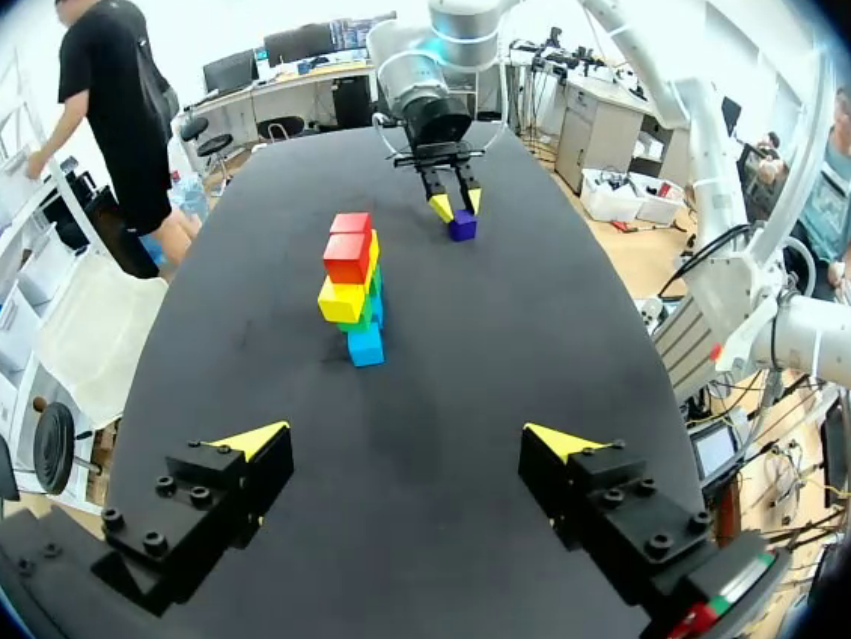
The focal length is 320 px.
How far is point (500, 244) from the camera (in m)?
0.417
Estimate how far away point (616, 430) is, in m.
0.249
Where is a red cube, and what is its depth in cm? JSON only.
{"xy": [348, 249], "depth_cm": 24.9}
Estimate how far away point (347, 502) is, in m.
0.232
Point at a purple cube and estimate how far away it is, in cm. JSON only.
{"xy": [461, 226], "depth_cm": 40.4}
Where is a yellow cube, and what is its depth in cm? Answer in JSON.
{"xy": [341, 299], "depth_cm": 25.6}
